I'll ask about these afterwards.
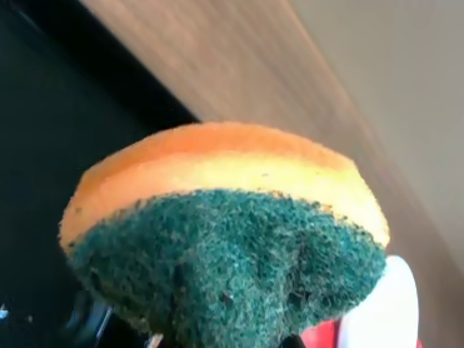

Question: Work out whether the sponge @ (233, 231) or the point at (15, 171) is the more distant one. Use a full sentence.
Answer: In terms of distance to the camera, between the sponge @ (233, 231) and the point at (15, 171) the larger belongs to the point at (15, 171).

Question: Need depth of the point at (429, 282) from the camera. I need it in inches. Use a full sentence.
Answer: In this image, the depth of the point at (429, 282) is roughly 28.6 in.

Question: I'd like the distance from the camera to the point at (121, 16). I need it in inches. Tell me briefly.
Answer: The depth of the point at (121, 16) is 10.9 in.

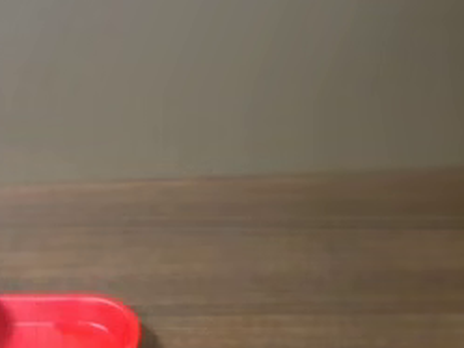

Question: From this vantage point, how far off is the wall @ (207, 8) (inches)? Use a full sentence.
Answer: Relative to the camera, the wall @ (207, 8) sits at a depth of 22.2 in.

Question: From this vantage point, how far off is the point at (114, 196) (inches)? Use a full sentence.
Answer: The z-distance from the camera to the point at (114, 196) is 23.4 in.

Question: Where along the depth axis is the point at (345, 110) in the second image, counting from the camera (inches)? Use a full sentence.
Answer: Seen from the camera, the point at (345, 110) in the second image lies at a depth of 24.0 in.

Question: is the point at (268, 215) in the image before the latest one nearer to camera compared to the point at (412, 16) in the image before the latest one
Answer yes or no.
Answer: yes

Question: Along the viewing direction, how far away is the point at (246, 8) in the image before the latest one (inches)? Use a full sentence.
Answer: The point at (246, 8) in the image before the latest one is at a depth of 15.1 in.

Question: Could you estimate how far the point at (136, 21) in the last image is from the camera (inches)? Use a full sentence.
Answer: The camera is separated from the point at (136, 21) in the last image by 22.3 in.

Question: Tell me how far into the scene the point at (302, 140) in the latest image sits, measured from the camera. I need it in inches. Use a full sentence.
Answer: Along the camera's viewing axis, the point at (302, 140) in the latest image is 24.5 in out.

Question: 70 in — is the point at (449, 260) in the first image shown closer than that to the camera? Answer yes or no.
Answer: yes

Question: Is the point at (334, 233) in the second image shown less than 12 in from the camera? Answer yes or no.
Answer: no

